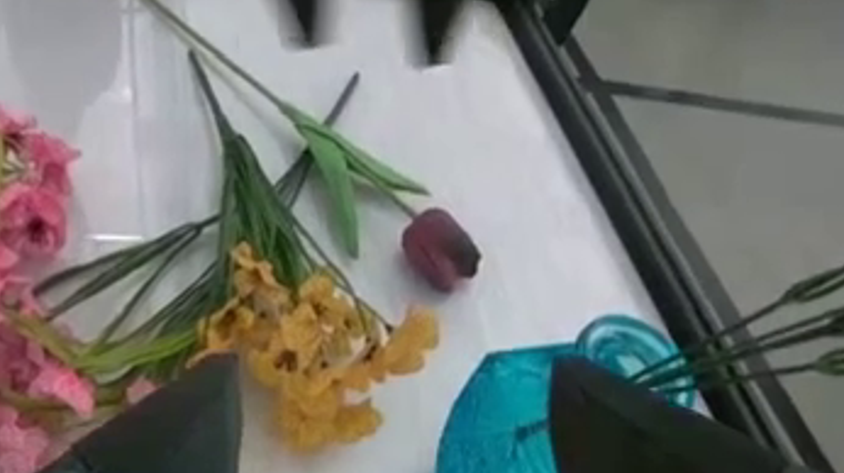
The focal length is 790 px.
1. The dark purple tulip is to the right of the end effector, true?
Yes.
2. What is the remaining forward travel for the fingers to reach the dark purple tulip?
31.3cm.
